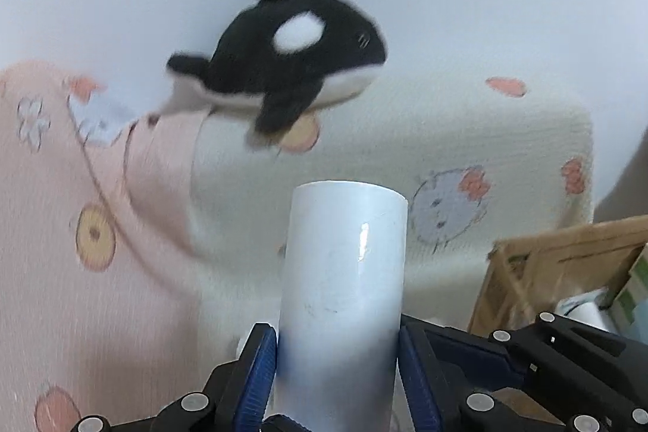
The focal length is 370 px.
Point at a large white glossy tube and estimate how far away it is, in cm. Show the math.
Location: (341, 301)
Opposite edges: (280, 317), (399, 327)
Apparent size = sqrt((399 - 280)^2 + (327 - 317)^2) = 119 px
Real size: about 4.1 cm
Distance = focal length * real size / apparent size = 370 * 4.1 / 119 = 12.7 cm
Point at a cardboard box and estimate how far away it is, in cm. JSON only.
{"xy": [533, 271], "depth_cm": 29.5}
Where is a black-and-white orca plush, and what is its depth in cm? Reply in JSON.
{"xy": [298, 51], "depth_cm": 30.3}
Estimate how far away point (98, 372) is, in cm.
30.5
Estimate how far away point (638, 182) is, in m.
0.682
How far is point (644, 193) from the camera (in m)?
0.714
